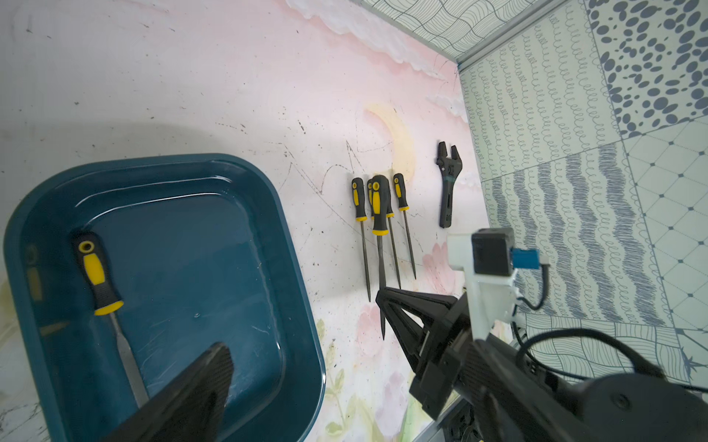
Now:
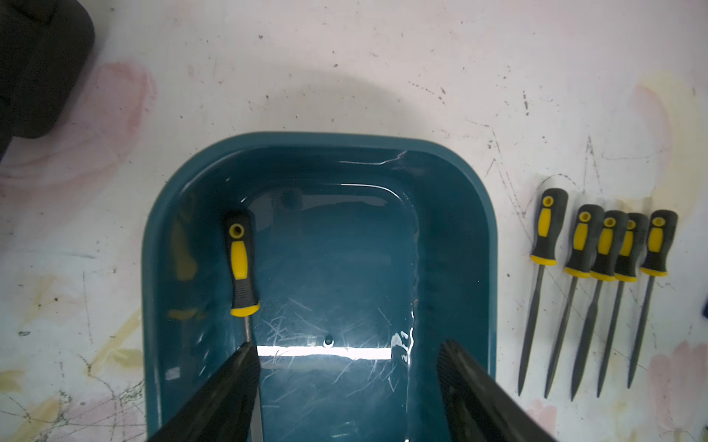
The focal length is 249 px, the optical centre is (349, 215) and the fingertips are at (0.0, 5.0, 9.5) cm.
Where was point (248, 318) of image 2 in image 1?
[114, 314]
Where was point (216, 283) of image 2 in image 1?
[74, 296]
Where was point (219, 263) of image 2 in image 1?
[74, 278]
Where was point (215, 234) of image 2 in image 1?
[64, 254]
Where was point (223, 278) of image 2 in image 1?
[81, 290]
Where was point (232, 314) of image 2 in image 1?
[96, 314]
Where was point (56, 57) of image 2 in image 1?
out of view
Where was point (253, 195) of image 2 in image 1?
[97, 218]
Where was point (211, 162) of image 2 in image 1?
[45, 195]
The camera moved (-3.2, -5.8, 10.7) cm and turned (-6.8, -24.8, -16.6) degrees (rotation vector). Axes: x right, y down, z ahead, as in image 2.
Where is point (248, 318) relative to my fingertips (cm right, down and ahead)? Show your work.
In image 1: (114, 314)
Lens distortion: small
With the camera's turn undone = (114, 314) rotated by (6.8, 24.8, 16.6) degrees = (258, 223)
Shift in y = 223 − 318 = -95 px
Pixels from centre = 223 − 215 = 8 px
Depth = (focal length × move down − pixels from centre × move ahead) / shift = (249 × (-5.8) − 8 × 10.7) / (-95) = (-1444.2 − 85.6) / (-95) = -1529.8 / (-95) = 16.1 cm
Right of the camera ≈ -6.5 cm
Down from the camera ≈ 6.3 cm
Offset = (right, down, depth) − fingertips = (-6.5, 6.3, 16.1) − (0.0, 5.0, 9.5) = (-6.5, 1.3, 6.6) cm
Is that point where the fingertips would close? no
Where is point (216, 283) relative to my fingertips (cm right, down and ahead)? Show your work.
In image 1: (74, 296)
Lens distortion: small
With the camera's turn undone = (74, 296) rotated by (6.8, 24.8, 16.6) degrees = (240, 202)
Shift in y = 202 − 283 = -81 px
Pixels from centre = 202 − 215 = -13 px
Depth = (focal length × move down − pixels from centre × move ahead) / shift = (249 × (-5.8) − (-13) × 10.7) / (-81) = (-1444.2 − (-139.1)) / (-81) = -1305.1 / (-81) = 16.1 cm
Right of the camera ≈ -8.6 cm
Down from the camera ≈ 4.1 cm
Offset = (right, down, depth) − fingertips = (-8.6, 4.1, 16.1) − (0.0, 5.0, 9.5) = (-8.6, -0.9, 6.6) cm
Is that point where the fingertips would close? no
